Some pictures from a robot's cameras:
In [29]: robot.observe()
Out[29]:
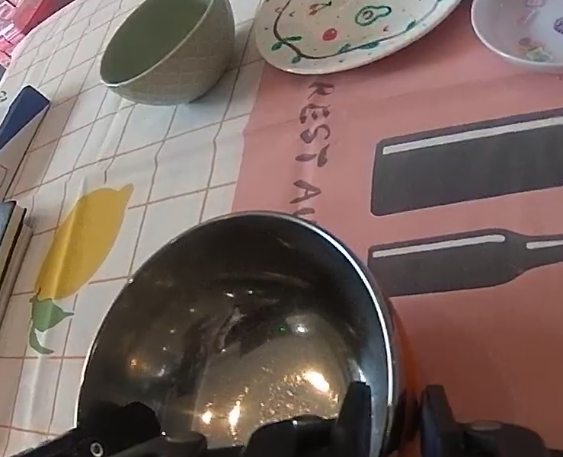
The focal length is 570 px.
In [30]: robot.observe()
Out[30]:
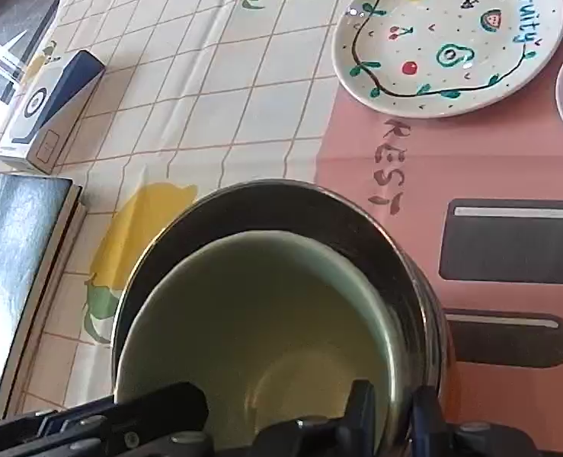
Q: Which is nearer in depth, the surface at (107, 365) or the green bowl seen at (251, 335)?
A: The green bowl seen at (251, 335)
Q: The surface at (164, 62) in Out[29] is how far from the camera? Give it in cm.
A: 31.6 cm
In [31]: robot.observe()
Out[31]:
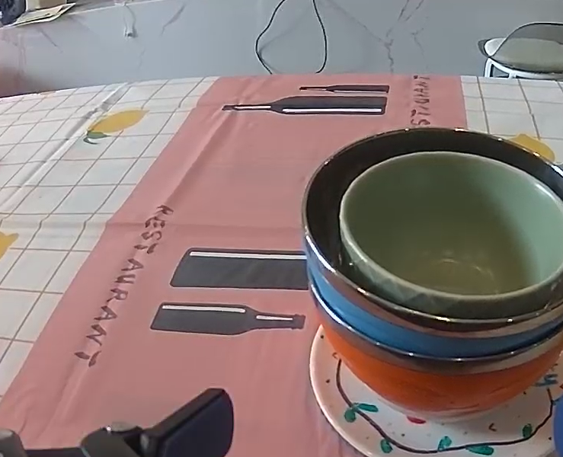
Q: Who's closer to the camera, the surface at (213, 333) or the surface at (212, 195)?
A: The surface at (213, 333)
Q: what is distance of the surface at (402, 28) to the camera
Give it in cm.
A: 151.0 cm
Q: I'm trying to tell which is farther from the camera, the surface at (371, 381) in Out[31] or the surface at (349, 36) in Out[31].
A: The surface at (349, 36) in Out[31]
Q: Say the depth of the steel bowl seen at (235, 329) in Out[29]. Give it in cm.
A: 19.7 cm
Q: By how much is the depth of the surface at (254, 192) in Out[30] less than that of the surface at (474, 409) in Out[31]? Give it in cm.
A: 4.1 cm
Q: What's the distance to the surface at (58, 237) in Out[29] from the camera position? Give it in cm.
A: 38.9 cm
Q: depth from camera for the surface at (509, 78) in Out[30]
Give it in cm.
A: 27.8 cm
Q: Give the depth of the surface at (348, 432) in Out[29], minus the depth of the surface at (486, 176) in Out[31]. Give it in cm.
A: -15.2 cm
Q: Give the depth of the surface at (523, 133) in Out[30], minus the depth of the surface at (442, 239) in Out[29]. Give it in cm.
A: 4.4 cm
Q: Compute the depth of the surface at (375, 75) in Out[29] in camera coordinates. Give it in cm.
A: 29.4 cm
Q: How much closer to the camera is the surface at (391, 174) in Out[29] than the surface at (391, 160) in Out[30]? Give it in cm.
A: 4.8 cm
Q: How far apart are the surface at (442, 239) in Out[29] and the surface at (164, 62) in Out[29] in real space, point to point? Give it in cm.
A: 19.0 cm
